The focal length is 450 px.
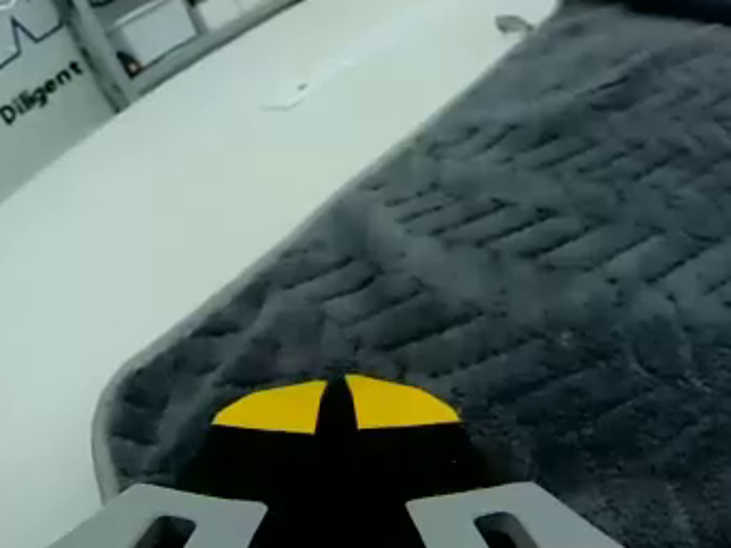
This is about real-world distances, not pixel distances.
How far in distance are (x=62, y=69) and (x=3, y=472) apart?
8.079ft

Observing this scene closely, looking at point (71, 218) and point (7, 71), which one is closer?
point (71, 218)

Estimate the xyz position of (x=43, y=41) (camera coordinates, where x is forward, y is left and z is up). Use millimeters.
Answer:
(1688, 1690, 1133)

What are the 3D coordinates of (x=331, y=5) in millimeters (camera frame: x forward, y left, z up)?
(684, 54, 462)

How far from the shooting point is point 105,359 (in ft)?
0.66

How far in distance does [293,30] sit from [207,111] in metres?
0.27

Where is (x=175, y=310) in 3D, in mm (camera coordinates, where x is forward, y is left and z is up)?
(212, 93, -21)

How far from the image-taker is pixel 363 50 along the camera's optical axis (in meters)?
0.41

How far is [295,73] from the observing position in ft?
1.40

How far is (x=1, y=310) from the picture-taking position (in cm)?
29.8

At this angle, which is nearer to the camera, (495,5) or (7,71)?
(495,5)

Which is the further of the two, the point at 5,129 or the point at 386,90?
the point at 5,129

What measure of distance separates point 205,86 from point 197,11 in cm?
184.9

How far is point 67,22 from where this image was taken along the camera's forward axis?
5.690 ft

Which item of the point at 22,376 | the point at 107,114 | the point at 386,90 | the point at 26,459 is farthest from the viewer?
the point at 107,114

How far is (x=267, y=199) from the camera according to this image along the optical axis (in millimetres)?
257

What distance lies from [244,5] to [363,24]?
2.06m

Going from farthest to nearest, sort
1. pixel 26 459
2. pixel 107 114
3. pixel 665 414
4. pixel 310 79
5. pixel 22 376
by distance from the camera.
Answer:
pixel 107 114 → pixel 310 79 → pixel 22 376 → pixel 26 459 → pixel 665 414

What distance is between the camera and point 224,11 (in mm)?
2009

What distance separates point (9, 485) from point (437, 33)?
17.87 inches

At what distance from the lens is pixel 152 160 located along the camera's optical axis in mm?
411

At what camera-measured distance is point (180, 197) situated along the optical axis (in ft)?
1.02

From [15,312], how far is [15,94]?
2263mm
